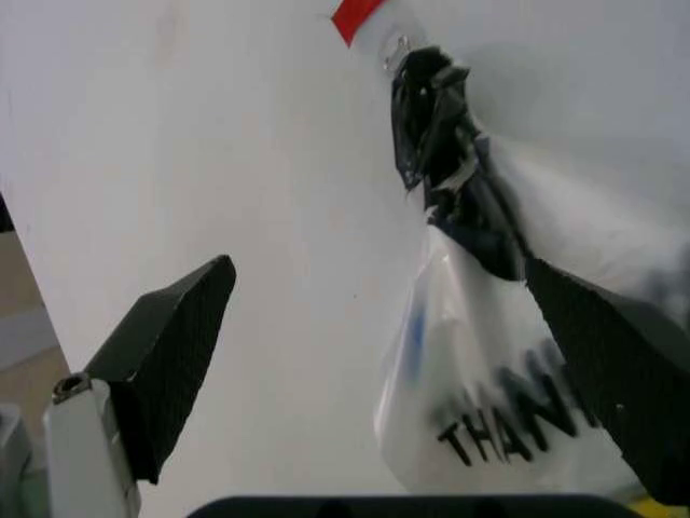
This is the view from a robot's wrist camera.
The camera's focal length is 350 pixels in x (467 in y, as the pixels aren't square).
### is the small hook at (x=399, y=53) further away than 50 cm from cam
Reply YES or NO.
NO

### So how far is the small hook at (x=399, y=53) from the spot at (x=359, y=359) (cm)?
about 19.7 cm

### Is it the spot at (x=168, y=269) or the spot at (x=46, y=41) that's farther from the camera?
the spot at (x=46, y=41)

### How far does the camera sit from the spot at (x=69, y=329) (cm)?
about 68.6 cm

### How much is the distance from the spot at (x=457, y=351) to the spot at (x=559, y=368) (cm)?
about 6.4 cm

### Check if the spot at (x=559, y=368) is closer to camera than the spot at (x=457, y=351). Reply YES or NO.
YES

